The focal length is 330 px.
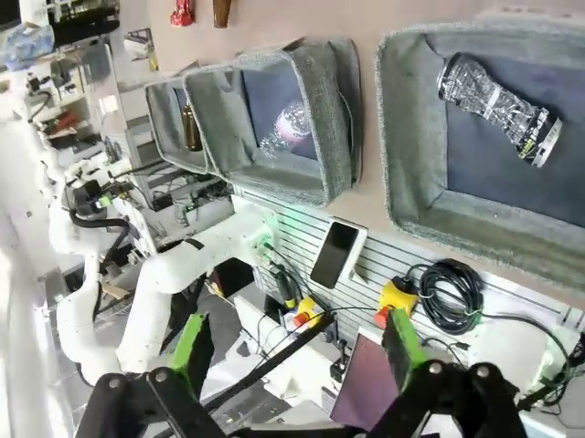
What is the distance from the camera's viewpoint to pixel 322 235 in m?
0.851

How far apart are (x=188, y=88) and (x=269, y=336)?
85.9cm

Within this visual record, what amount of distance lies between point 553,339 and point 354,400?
0.577 m

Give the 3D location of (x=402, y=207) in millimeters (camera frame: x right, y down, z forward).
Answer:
(129, -21, 373)

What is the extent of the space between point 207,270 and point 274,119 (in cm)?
52.9

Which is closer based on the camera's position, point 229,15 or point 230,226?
point 229,15

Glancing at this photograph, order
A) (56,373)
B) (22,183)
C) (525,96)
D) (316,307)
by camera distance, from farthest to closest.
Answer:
1. (22,183)
2. (56,373)
3. (316,307)
4. (525,96)

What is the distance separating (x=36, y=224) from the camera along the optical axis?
3.431m

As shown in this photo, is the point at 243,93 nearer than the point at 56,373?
Yes

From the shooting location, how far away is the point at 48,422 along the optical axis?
1.788 m

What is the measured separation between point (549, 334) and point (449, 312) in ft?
0.711

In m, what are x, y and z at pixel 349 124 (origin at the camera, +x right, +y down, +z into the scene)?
(0.076, -0.136, 0.428)

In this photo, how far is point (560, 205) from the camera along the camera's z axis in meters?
0.268

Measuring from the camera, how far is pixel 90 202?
0.752m

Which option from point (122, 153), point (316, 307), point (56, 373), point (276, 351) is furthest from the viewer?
point (56, 373)

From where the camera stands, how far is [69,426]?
2002mm

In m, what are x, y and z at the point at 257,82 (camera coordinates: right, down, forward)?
(-0.064, -0.258, 0.558)

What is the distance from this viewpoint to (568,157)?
0.243 m

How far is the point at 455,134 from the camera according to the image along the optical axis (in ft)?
1.107

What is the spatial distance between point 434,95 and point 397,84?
53 millimetres

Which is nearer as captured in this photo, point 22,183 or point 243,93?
point 243,93

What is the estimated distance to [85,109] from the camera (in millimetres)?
3352

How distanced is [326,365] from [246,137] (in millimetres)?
673
